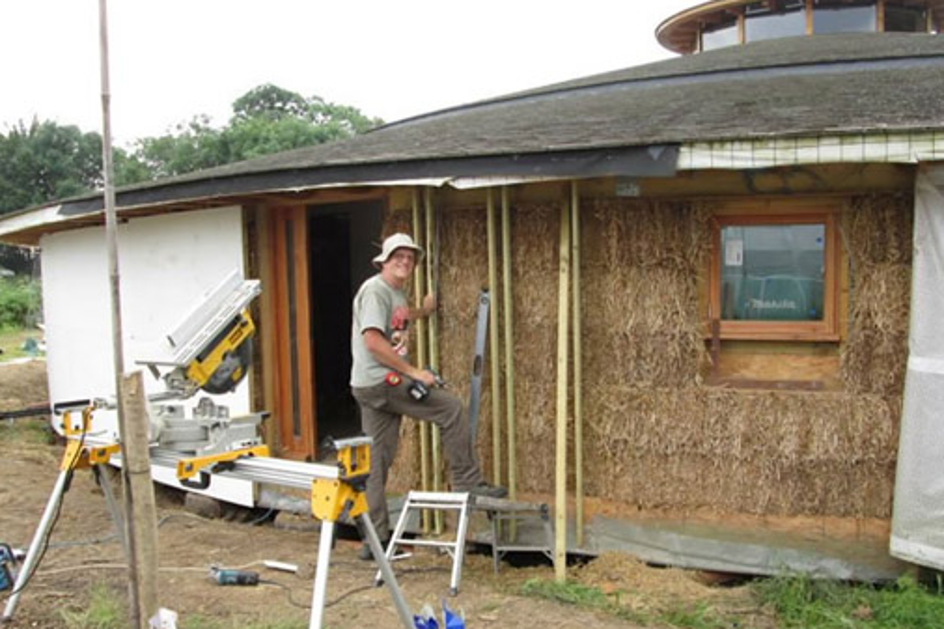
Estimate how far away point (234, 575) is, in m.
5.008
